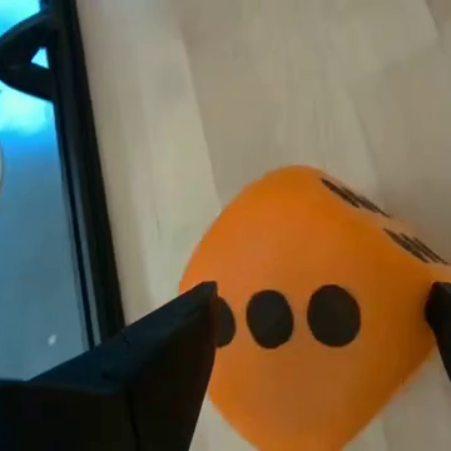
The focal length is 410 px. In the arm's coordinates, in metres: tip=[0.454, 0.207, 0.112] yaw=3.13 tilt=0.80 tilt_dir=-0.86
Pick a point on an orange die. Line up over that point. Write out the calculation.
Orange die: at (312, 327)
Spot straight below the gripper: (329, 301)
Offset right in the picture: about -0.006 m
Offset up in the picture: about -0.007 m
Picture right, in the arm's axes = (cos(yaw), sin(yaw)) = (cos(3.13), sin(3.13)) = (-1.000, 0.012)
Picture up, in the arm's axes = (-sin(yaw), cos(yaw)) = (-0.012, -1.000)
Move = offset right * picture right + offset up * picture up = -0.006 * (-1.000, 0.012) + (-0.007) * (-0.012, -1.000) = (0.006, 0.007) m
Target = tip + move = (0.454, 0.207) + (0.006, 0.007) = (0.460, 0.214) m
Distance to move = sqrt(0.006^2 + 0.007^2) = 0.009 m
Lined up to begin with (within 0.02 m)? 0.009 < 0.02, so yes
